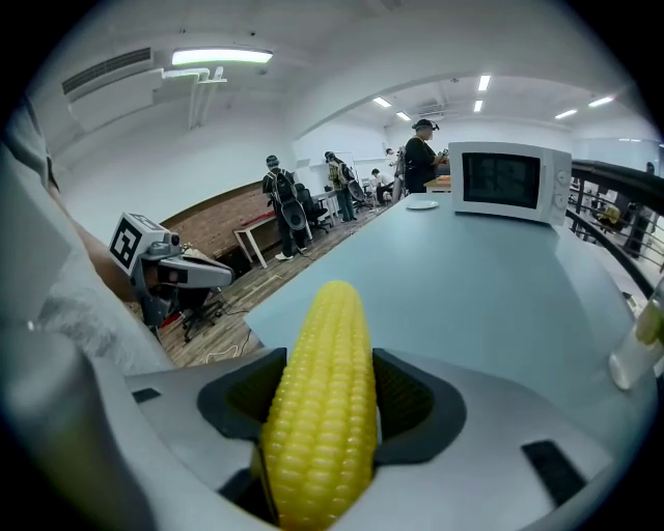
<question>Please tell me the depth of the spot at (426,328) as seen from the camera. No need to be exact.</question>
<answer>That's 0.18 m.</answer>
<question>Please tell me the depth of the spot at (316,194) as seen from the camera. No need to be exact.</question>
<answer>That's 3.68 m.</answer>
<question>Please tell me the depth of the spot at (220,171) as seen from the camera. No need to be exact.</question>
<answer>That's 2.10 m.</answer>
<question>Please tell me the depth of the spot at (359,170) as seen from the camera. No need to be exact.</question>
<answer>That's 4.57 m.</answer>
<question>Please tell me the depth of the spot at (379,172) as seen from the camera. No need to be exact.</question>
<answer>That's 3.71 m.</answer>
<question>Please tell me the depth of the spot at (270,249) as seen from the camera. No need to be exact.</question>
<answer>That's 3.27 m.</answer>
